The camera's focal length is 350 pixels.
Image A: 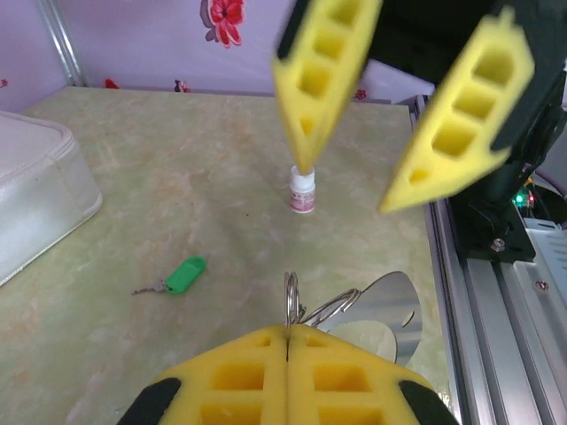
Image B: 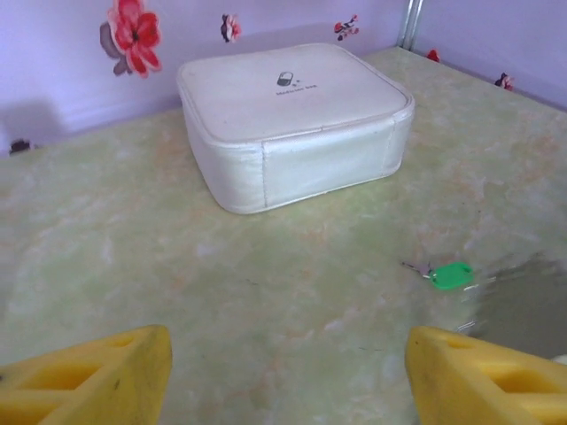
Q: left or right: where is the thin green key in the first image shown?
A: Left
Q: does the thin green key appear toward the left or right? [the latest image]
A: Right
